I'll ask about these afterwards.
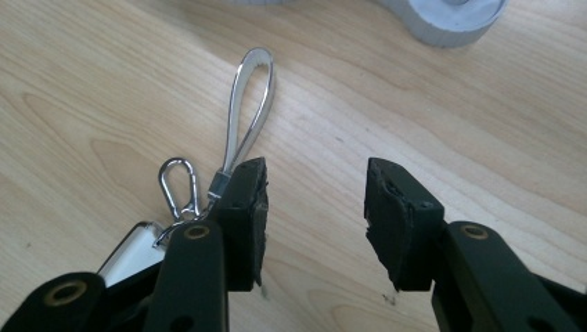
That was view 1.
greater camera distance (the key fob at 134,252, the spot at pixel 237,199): key fob at 134,252
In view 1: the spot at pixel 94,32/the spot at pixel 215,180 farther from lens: spot at pixel 94,32
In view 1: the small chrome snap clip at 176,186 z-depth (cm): 17.6
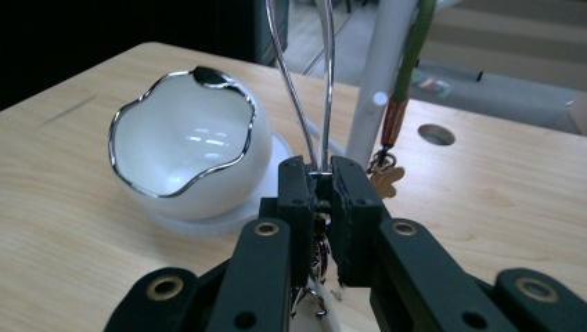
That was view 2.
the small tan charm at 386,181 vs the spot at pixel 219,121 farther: spot at pixel 219,121
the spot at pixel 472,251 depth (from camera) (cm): 27.7
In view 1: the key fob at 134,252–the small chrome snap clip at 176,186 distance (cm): 4.1
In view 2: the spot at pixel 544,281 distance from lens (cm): 5.7
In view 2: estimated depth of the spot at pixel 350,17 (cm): 285.4
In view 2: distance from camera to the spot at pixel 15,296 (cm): 22.6
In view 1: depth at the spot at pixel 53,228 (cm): 17.6
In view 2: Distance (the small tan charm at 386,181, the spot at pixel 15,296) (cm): 30.0
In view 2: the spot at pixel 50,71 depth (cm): 102.9
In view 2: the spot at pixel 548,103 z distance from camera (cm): 182.2
